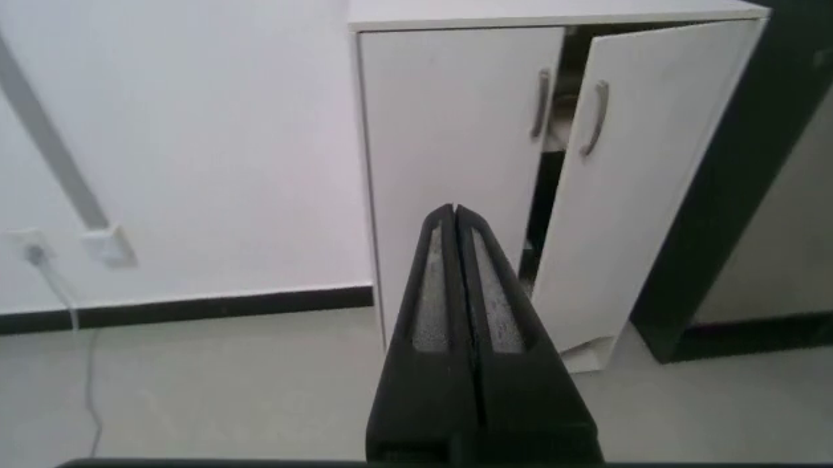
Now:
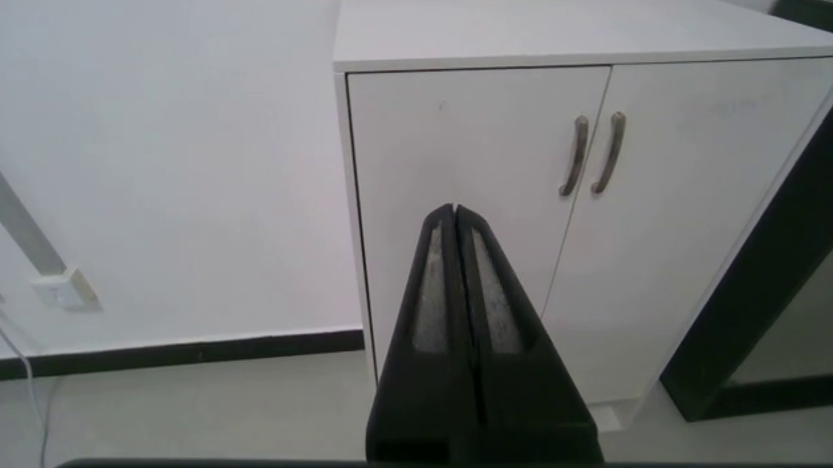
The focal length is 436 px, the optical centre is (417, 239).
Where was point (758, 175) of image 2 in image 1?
[695, 122]
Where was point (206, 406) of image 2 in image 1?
[230, 353]
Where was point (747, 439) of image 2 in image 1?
[714, 379]
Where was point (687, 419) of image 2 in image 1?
[659, 361]
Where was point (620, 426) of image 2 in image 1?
[598, 365]
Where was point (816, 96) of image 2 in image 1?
[733, 53]
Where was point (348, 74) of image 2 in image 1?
[360, 33]
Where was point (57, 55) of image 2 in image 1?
[116, 33]
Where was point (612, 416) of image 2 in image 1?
[592, 358]
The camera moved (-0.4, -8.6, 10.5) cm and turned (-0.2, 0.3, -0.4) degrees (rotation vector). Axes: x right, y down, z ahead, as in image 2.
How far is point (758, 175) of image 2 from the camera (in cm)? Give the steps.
Match in image 1: (695, 122)
Lens distortion: small
Corrected for the turn = (695, 122) rotated by (0.2, -0.3, 0.4) degrees = (693, 123)
Disparity in x = 693 - 758 = -65 px
Pixels from centre = 693 - 417 = 276 px
Depth = (focal length * move right - pixels from centre * move ahead) / disparity = (436 * (-0.4) - 276 * 10.5) / (-65) = (-174.4 - 2898) / (-65) = -3072.4 / (-65) = 47.3 cm
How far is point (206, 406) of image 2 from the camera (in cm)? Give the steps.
Match in image 1: (230, 353)
Lens distortion: small
Corrected for the turn = (230, 353) rotated by (0.2, -0.3, 0.4) degrees = (227, 350)
Disparity in y = 350 - 406 = -56 px
Pixels from centre = 350 - 239 = 111 px
Depth = (focal length * move down - pixels from centre * move ahead) / disparity = (436 * (-8.6) - 111 * 10.5) / (-56) = (-3749.6 - 1165.5) / (-56) = -4915.1 / (-56) = 87.8 cm
